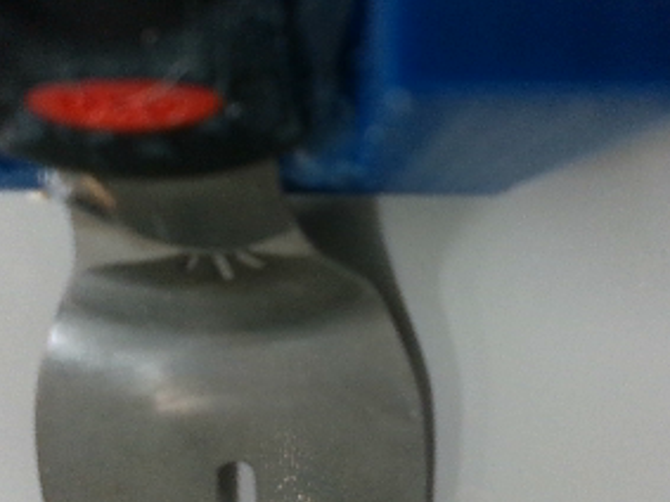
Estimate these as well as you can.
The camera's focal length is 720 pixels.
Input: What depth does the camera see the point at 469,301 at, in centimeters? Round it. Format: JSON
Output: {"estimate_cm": 8}
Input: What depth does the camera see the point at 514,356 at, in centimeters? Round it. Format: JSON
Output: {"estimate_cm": 8}
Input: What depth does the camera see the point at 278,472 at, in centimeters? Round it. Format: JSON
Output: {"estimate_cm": 8}
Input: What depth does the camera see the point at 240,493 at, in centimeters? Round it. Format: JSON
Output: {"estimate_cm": 9}
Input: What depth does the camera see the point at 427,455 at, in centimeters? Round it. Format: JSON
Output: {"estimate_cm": 8}
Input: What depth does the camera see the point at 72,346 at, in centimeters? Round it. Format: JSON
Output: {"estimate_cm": 8}
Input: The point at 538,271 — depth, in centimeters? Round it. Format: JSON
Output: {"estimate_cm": 8}
